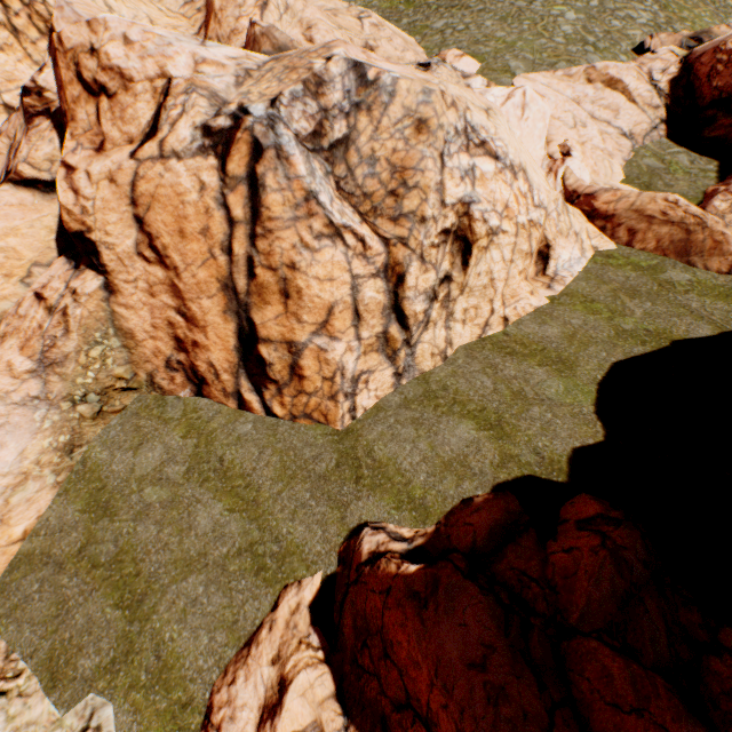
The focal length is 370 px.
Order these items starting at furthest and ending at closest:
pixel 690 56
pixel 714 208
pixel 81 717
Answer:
pixel 690 56
pixel 714 208
pixel 81 717

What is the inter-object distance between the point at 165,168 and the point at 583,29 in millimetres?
29297

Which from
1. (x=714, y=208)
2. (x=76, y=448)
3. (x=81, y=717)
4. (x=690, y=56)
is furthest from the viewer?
(x=690, y=56)

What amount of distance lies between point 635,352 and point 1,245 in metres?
20.0

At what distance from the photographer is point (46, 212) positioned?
40.8ft

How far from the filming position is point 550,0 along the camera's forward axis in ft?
85.0

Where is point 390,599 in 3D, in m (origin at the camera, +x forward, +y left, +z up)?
(6.89, -0.46, -4.40)

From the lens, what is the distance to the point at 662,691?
5523mm

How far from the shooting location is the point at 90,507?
32.9ft

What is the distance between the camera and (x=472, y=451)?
9.62m

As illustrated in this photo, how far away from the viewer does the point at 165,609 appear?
8.13m

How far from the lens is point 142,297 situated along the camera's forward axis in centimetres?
1074

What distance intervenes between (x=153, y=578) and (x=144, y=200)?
31.2ft

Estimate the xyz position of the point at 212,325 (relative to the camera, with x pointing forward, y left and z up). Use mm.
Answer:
(10609, 4459, 1177)

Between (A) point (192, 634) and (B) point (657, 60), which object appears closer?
(A) point (192, 634)

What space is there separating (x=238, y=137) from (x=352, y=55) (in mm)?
4116

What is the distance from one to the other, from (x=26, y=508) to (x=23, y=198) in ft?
33.2

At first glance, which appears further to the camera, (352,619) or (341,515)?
(341,515)

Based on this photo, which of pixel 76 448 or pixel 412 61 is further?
pixel 412 61

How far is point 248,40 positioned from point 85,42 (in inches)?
430

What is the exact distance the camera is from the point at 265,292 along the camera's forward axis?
32.1 ft

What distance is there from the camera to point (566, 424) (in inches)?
384

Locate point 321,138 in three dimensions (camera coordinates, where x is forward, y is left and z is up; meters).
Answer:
(9.45, 1.14, 5.86)
